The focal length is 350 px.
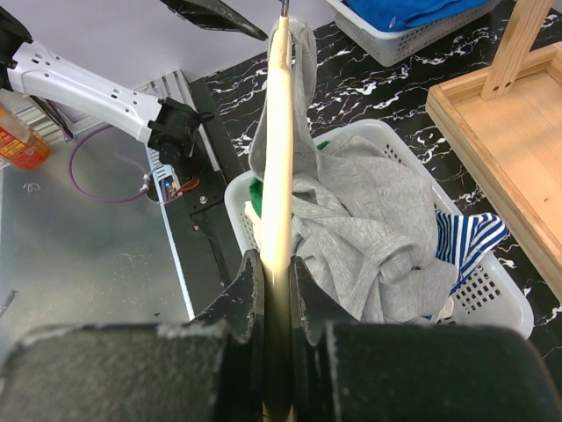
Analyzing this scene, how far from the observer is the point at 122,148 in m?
0.739

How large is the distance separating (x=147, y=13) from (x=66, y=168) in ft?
1.213

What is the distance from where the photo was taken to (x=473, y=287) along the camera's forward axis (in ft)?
1.374

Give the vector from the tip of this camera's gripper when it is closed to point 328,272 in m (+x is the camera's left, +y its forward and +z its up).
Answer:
(-0.042, 0.161, -0.033)

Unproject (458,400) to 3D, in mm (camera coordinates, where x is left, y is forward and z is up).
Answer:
(-15, 30, -16)

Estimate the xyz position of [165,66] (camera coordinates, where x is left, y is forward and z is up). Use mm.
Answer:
(281, 807, 350)

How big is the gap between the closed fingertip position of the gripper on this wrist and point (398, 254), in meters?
0.152

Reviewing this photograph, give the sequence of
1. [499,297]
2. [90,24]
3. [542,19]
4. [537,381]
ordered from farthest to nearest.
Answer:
[90,24] → [542,19] → [499,297] → [537,381]

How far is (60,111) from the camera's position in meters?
0.784

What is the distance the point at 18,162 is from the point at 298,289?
86.1 centimetres

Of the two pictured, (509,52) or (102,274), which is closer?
(509,52)

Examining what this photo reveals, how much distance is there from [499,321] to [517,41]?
0.414 metres

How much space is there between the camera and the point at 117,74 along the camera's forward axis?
78.1 centimetres

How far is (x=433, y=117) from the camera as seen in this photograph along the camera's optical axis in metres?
0.609

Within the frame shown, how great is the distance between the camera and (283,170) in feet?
0.448

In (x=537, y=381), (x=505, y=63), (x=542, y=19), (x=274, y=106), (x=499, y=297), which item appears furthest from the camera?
(x=505, y=63)

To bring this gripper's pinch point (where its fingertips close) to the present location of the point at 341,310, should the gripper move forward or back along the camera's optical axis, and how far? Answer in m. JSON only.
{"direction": "back", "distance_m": 0.063}

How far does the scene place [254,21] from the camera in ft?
2.561

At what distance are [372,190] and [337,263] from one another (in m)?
0.094

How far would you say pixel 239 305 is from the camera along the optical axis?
88 millimetres

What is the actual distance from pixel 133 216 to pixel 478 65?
719mm

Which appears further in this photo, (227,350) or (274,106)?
(274,106)

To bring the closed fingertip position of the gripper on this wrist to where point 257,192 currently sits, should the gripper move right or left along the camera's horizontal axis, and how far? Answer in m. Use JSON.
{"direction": "left", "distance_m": 0.034}

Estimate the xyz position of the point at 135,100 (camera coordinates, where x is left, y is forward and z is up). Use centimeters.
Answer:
(22.8, 52.4, 17.5)

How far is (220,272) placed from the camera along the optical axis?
556mm

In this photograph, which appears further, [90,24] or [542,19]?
[90,24]

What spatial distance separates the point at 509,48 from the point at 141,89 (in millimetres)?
749
